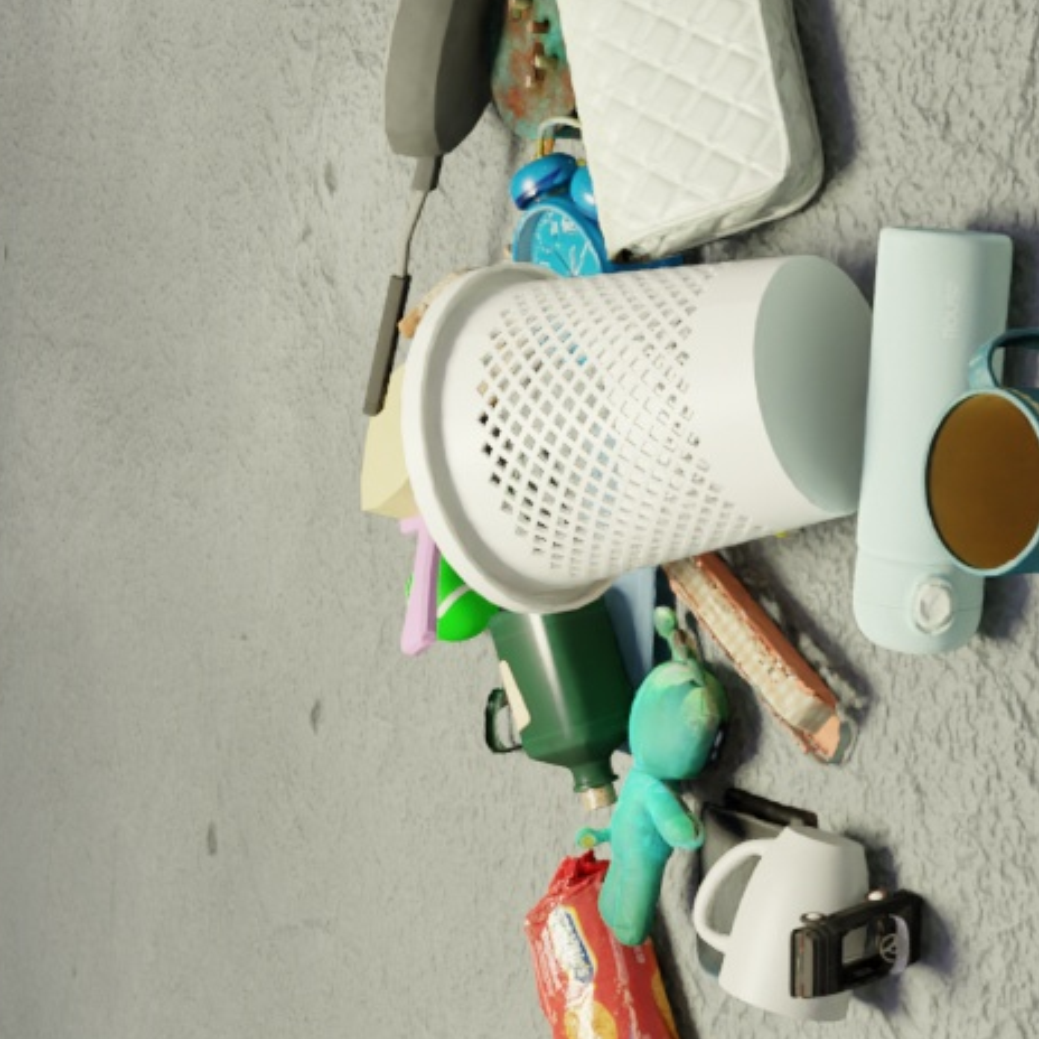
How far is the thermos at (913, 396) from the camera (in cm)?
101.2
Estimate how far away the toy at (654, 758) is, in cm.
120.7
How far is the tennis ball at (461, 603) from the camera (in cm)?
142.7
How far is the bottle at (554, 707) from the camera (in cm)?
125.5
